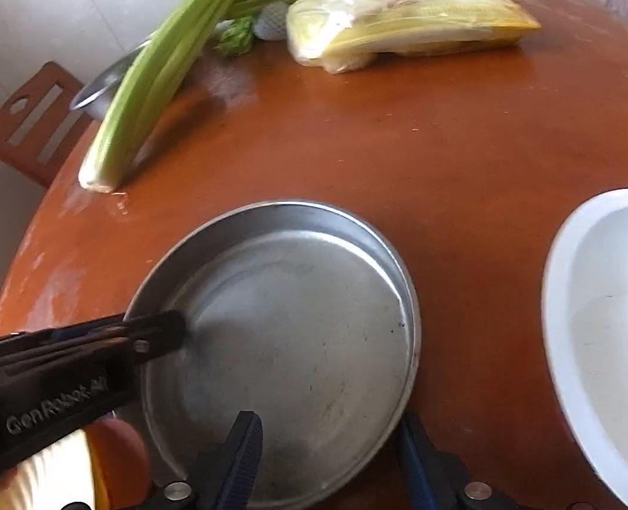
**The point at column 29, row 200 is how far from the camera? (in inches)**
38in

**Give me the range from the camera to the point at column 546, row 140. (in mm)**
182mm

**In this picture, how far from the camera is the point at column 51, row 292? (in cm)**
25cm

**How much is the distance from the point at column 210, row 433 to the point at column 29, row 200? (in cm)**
127cm

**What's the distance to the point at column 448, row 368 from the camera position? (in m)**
0.13m

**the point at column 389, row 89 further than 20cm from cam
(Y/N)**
Y

